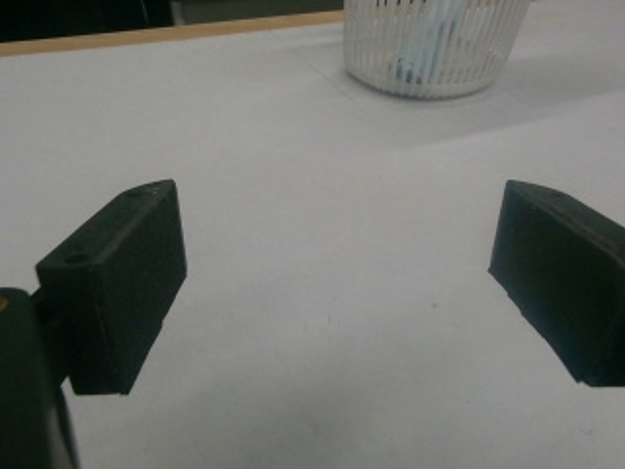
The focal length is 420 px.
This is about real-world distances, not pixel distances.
The estimated distance from point (135, 180) to point (192, 49) is 18 centimetres.
The depth of the basket located at (438, 49) is 27 centimetres.
In this image, the depth of point (295, 180) is roughly 22 centimetres.
Of point (135, 180) and point (504, 321), the one sitting further away is point (135, 180).
Looking at point (55, 155) and point (383, 264), the one further back is point (55, 155).
The range from the camera to point (192, 49) is 35 centimetres.
